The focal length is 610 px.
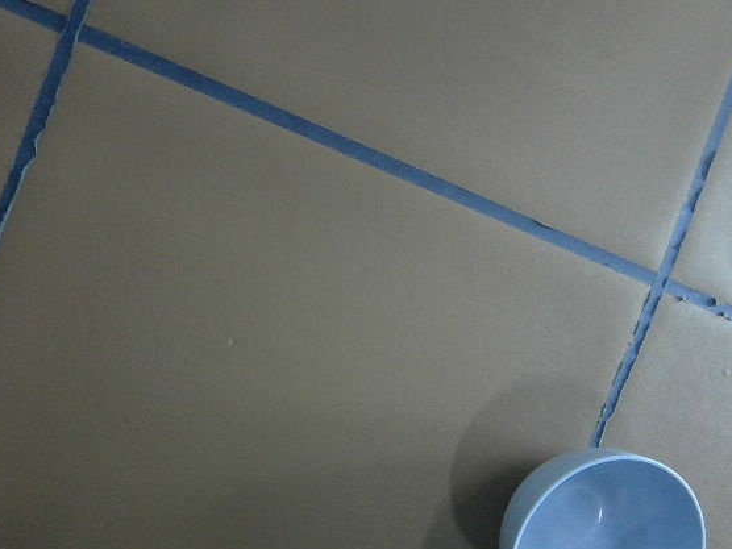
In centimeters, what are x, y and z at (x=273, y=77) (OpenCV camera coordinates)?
(-5.5, -11.6, 35.8)

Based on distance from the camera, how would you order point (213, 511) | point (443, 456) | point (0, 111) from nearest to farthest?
point (0, 111) < point (213, 511) < point (443, 456)

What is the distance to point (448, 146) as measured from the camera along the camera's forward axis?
0.39 metres

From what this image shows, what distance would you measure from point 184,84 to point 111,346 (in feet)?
0.52

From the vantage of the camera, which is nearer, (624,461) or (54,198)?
(54,198)

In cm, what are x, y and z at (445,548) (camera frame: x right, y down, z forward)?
(5.4, 18.5, 41.6)

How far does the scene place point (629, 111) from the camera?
40.9 cm

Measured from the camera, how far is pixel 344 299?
0.38 metres

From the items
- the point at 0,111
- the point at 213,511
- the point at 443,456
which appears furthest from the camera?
the point at 443,456

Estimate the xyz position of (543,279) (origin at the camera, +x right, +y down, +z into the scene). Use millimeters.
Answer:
(118, 3, 410)

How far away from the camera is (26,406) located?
350 millimetres

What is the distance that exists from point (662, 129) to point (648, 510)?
0.836 ft

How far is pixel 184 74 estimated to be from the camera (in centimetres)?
34.8

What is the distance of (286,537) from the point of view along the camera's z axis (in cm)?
39.2

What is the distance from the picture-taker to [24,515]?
1.171 feet

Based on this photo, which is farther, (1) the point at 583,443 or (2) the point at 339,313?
(1) the point at 583,443

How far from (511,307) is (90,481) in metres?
0.28

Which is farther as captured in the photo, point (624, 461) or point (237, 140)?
point (624, 461)

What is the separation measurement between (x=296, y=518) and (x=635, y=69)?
368 millimetres

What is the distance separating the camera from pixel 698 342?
1.447 feet

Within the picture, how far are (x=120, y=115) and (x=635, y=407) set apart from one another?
389 millimetres

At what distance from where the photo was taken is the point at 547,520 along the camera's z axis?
0.41 metres

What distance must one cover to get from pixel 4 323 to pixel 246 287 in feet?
0.44
